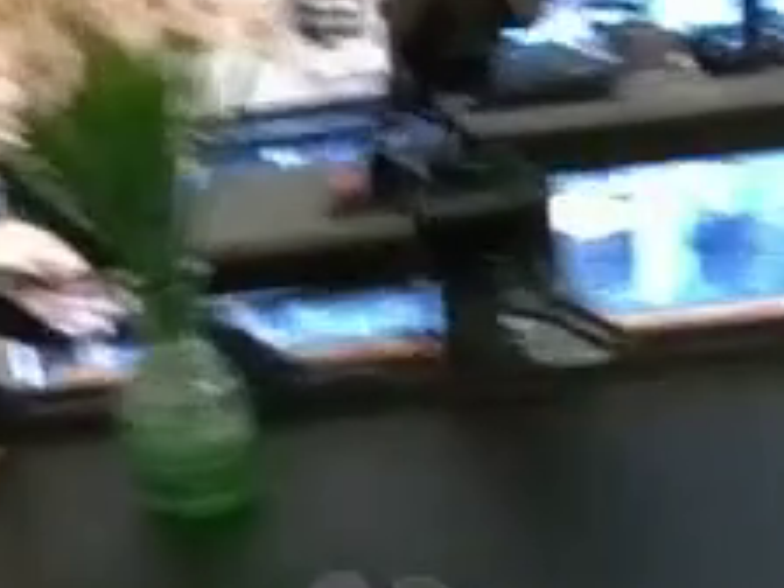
[request] Give an estimate of the overall length of the vase near (183, 397).
[reply] About 13.1 centimeters.
[request] Could a parallel gripper set to 3 centimeters close around the vase near (183, 397)?
[reply] No.
[request] Guess how far the vase near (183, 397) is from the lens.
[reply] About 61.0 centimeters.
